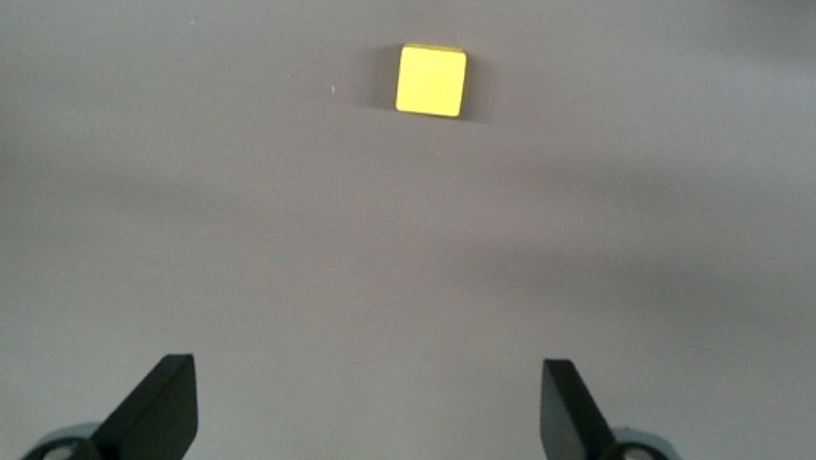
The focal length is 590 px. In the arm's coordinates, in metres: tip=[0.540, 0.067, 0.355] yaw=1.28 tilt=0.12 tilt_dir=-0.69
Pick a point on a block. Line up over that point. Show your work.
Block: pixel (433, 83)
Spot straight below the gripper: (415, 135)
Gap right in the picture ≈ 0.015 m
Gap up in the picture ≈ 0.050 m
Picture right, in the arm's axes = (cos(yaw), sin(yaw)) = (cos(1.28), sin(1.28)) = (0.287, 0.958)
Picture up, in the arm's axes = (-sin(yaw), cos(yaw)) = (-0.958, 0.287)
Move = gap right * picture right + gap up * picture up = 0.015 * (0.287, 0.958) + 0.050 * (-0.958, 0.287) = (-0.044, 0.029) m
Goal = tip + move = (0.540, 0.067) + (-0.044, 0.029) = (0.496, 0.096) m
Distance to move = sqrt((-0.044)^2 + 0.029^2) = 0.053 m
Lined up already (within 0.02 m)? 0.053 >= 0.02, so no
